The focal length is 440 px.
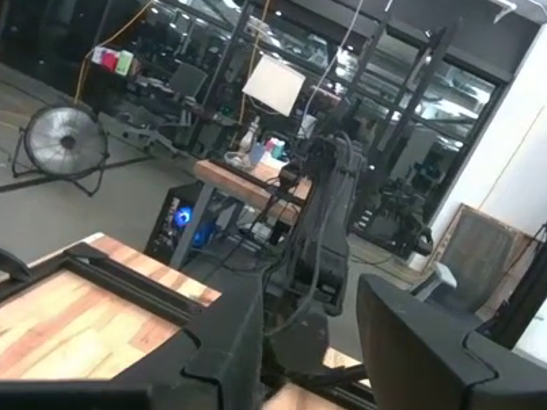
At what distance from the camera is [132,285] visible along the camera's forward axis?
798 millimetres

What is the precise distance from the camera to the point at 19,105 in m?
4.18

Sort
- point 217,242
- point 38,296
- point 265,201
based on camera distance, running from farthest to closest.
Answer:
point 217,242 → point 265,201 → point 38,296

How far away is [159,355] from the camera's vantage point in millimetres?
64

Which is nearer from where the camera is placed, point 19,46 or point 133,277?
point 133,277

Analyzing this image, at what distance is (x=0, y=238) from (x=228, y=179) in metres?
1.30

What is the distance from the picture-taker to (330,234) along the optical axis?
58.7 cm

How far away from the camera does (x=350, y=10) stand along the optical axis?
4203mm

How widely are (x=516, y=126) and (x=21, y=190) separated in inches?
164.18

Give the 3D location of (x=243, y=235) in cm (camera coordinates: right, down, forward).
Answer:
(-21.1, 22.0, 314.6)

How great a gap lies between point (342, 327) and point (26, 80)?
393.4cm

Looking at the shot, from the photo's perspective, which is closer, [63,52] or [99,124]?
[99,124]

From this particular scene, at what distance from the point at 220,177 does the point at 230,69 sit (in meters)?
2.67

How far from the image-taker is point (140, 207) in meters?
3.46

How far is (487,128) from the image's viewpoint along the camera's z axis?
13.744 feet

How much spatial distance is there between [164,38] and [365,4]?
6.439 feet

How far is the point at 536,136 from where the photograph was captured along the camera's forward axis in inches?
158.96

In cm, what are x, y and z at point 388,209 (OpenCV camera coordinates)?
(58.9, 2.6, 224.1)

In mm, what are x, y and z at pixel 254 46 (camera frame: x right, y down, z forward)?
(-183, -1534, 4311)

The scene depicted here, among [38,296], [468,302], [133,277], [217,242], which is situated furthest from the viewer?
[217,242]

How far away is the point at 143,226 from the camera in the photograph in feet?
10.39

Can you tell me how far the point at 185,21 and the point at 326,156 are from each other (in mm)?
4058

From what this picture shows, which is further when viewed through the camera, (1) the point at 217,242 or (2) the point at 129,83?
(2) the point at 129,83
